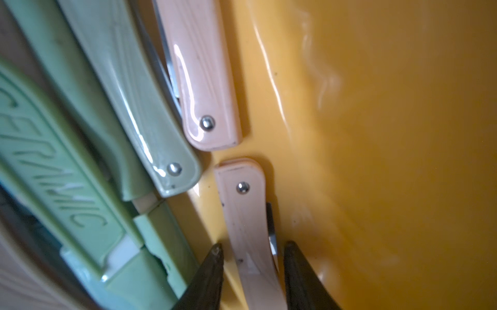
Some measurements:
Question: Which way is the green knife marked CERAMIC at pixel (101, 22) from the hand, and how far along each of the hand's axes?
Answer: You'd move 4.6 centimeters to the left, 9.8 centimeters up and 0.1 centimeters forward.

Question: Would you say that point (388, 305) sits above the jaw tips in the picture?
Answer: No.

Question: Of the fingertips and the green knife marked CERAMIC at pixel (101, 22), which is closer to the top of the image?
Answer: The green knife marked CERAMIC at pixel (101, 22) is closer to the top edge than the fingertips.

